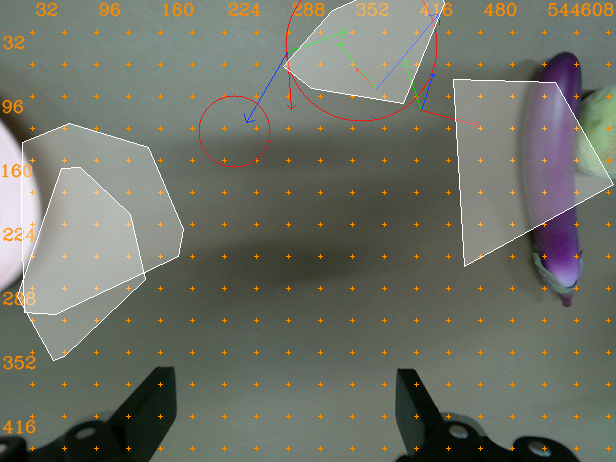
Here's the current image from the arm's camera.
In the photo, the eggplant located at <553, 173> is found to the right of the gripper.
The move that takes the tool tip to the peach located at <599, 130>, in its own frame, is 238 millimetres right, 133 millimetres up and 141 millimetres forward.
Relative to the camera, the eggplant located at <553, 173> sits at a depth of 312 millimetres.
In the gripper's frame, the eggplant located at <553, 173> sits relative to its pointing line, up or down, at 101 millimetres up.
